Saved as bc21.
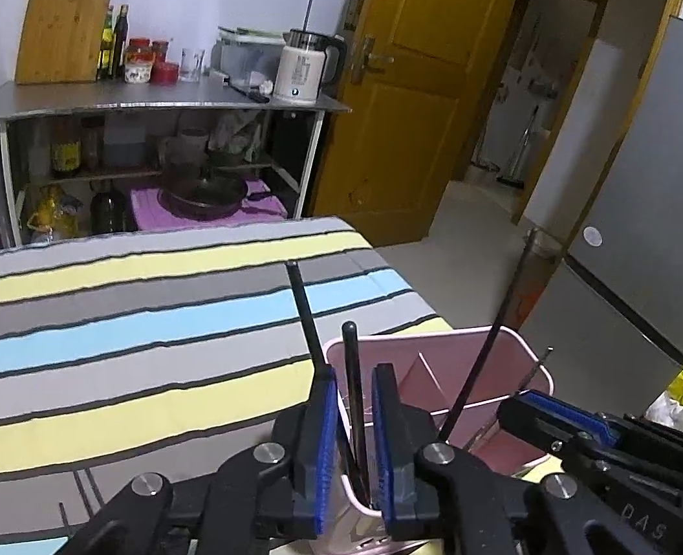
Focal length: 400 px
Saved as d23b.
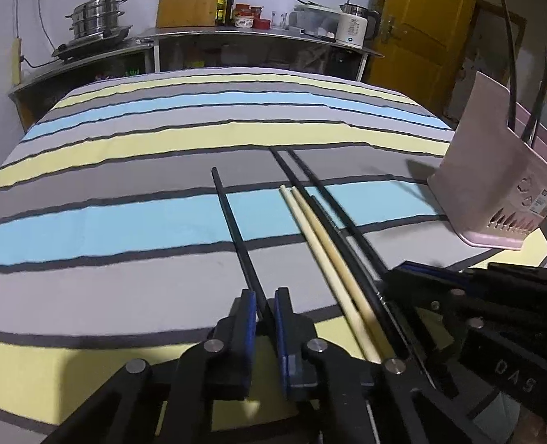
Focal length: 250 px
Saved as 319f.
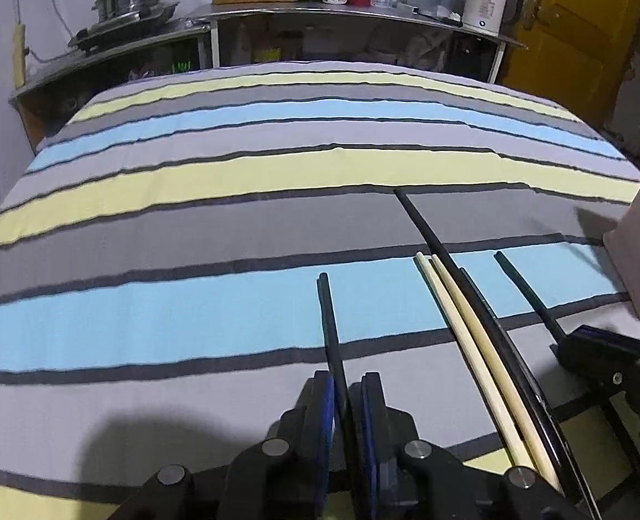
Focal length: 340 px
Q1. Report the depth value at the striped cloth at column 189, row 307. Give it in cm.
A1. 14.4 centimeters.

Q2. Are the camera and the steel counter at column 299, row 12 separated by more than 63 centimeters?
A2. Yes.

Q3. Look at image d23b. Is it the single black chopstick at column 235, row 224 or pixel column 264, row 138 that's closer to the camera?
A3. The single black chopstick at column 235, row 224.

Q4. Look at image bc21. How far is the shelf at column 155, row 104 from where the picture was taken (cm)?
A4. 91.0 centimeters.

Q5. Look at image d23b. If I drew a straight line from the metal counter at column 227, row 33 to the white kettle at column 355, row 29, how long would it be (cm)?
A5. 60.5 centimeters.

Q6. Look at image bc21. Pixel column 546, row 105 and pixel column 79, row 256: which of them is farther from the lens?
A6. Pixel column 546, row 105.

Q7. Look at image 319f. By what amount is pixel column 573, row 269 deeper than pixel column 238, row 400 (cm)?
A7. 5.2 centimeters.

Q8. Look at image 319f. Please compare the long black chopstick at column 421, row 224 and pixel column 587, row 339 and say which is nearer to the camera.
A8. Pixel column 587, row 339.

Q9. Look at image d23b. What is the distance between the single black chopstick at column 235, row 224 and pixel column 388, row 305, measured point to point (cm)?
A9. 10.7 centimeters.

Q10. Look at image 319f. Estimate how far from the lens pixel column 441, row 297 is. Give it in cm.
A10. 15.1 centimeters.

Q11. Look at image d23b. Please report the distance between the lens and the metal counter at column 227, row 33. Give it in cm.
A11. 81.8 centimeters.

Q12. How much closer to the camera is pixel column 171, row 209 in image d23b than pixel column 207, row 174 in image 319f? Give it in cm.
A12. 5.2 centimeters.

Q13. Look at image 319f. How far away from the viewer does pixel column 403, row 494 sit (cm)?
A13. 6.0 centimeters.

